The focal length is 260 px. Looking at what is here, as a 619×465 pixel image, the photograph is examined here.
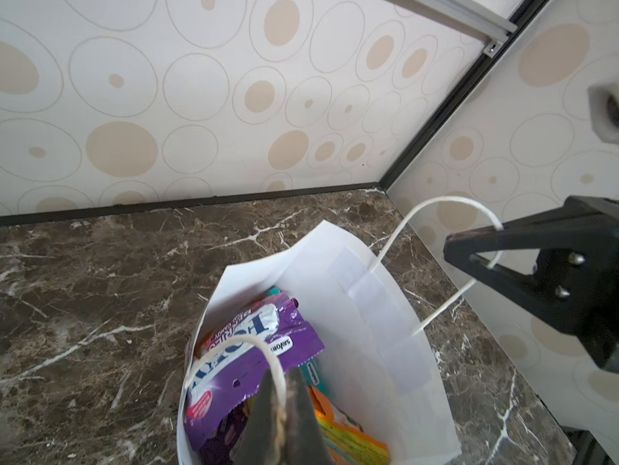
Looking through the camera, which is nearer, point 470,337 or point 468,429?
point 468,429

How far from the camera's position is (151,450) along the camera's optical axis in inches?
11.77

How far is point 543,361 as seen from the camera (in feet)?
2.268

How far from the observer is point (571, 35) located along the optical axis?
0.584 meters

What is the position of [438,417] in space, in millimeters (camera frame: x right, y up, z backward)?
(94, -129, -207)

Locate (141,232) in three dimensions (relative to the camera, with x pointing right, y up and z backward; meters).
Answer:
(-0.304, 0.001, -0.442)

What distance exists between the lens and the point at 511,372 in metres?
0.653

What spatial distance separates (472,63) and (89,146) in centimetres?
84.5

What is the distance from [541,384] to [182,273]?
2.843 feet

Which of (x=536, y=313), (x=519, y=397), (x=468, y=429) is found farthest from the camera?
(x=519, y=397)

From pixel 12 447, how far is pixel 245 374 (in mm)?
299

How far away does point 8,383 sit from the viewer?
27.0 centimetres

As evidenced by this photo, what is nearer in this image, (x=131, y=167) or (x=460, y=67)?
(x=131, y=167)

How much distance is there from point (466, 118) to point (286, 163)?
1.634 ft

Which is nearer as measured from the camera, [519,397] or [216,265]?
[216,265]

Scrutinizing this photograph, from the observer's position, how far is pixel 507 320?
734 mm

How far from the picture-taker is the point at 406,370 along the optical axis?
0.239m

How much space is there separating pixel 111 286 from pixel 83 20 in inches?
12.82

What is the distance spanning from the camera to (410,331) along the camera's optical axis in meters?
0.241

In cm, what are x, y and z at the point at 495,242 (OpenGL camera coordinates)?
(12.0, -0.6, -18.7)

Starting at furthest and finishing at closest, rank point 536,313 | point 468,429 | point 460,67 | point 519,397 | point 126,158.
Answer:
point 460,67, point 519,397, point 468,429, point 126,158, point 536,313

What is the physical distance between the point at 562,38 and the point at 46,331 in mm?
1031

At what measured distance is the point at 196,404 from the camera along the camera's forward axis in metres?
0.192
